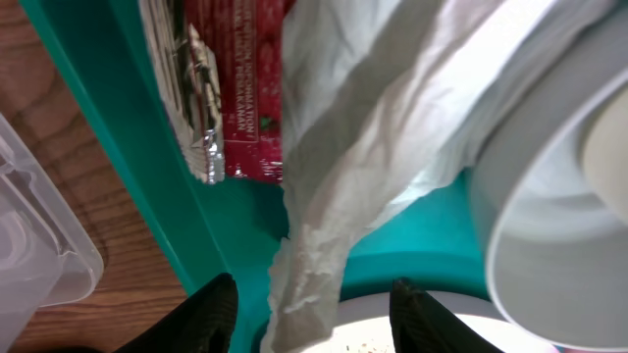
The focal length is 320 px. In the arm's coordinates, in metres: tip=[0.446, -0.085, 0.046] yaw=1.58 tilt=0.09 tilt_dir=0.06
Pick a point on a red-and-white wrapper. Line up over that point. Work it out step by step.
Red-and-white wrapper: at (249, 98)
Going straight down, the gripper lands at: (312, 290)
Offset right in the image ≈ -0.017 m
Offset up in the image ≈ 0.052 m
Image right, in the arm's axes = (cos(yaw), sin(yaw)) = (cos(1.58), sin(1.58)) = (-0.009, 1.000)
Image up, in the arm's axes = (-sin(yaw), cos(yaw)) = (-1.000, -0.009)
Move = offset right · image right + offset up · image up = -0.017 · (-0.009, 1.000) + 0.052 · (-1.000, -0.009) = (-0.052, -0.017) m
New position = tip + move = (0.446, -0.085) + (-0.052, -0.017) = (0.394, -0.102) m
Distance to move = √((-0.052)² + (-0.017)²) = 0.055 m
Lined up before moving (within 0.02 m)? 0.055 ≥ 0.02, so no
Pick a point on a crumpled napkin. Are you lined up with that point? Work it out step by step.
Crumpled napkin: at (314, 265)
Going straight down, the gripper lands at: (312, 290)
Offset right in the image ≈ 0.000 m
Offset up in the image ≈ 0.012 m
Image right, in the arm's axes = (cos(yaw), sin(yaw)) = (cos(1.58), sin(1.58)) = (-0.009, 1.000)
Image up, in the arm's axes = (-sin(yaw), cos(yaw)) = (-1.000, -0.009)
Move = offset right · image right + offset up · image up = 0.000 · (-0.009, 1.000) + 0.012 · (-1.000, -0.009) = (-0.012, 0.000) m
New position = tip + move = (0.446, -0.085) + (-0.012, 0.000) = (0.434, -0.085) m
Distance to move = √((-0.012)² + 0.000²) = 0.012 m
Lined up (within 0.02 m)? 0.012 < 0.02, so yes
